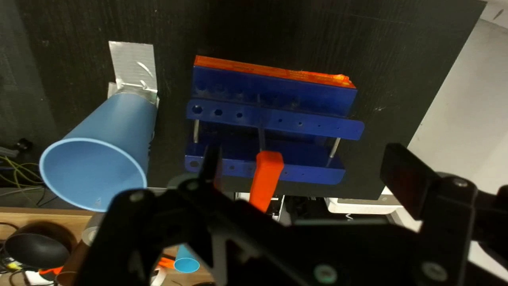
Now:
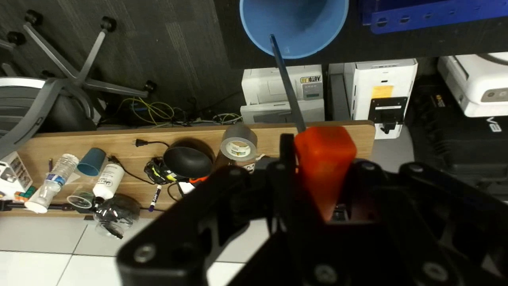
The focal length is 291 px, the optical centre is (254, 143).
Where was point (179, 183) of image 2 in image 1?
[26, 272]
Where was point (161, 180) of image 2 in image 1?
[0, 269]
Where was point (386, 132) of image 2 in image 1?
hidden
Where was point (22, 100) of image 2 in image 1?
out of view
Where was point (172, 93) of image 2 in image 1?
hidden
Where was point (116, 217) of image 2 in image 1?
out of view
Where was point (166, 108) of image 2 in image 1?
hidden
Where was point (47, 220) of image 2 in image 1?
out of view
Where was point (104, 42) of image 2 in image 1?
out of view
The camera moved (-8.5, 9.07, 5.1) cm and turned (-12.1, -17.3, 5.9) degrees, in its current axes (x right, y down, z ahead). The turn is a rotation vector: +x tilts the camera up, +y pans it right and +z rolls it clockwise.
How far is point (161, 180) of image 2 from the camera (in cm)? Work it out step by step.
In image 1: (0, 269)
Lens distortion: small
Corrected for the turn = (0, 269) rotated by (12.1, 17.3, -5.9) degrees = (143, 202)
Shift in y = 202 - 180 = 22 px
Pixels from centre = 202 - 143 = 59 px
Depth = (focal length * move down - pixels from centre * move ahead) / shift = (291 * 9.07 - 59 * 5.1) / 22 = (2639.37 - 300.9) / 22 = 2338.47 / 22 = 106.3 cm
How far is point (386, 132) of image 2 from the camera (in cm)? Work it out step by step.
In image 1: hidden, so can't triangulate
Depth ≈ 124.7 cm
